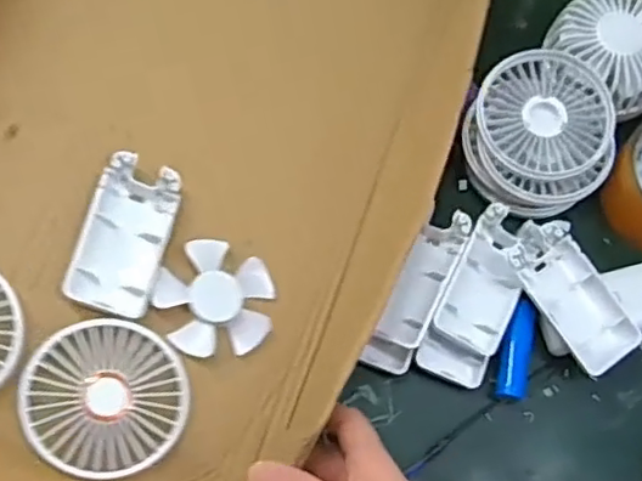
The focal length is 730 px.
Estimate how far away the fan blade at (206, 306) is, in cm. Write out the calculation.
Endpoints: (150, 298), (275, 298)
Physical span ≈ 7.4 cm
Span in pixels = 275 - 150 = 125 px
Distance from the camera = focal length × physical span / span in pixels = 730 × 7.4 / 125 = 43.2 cm
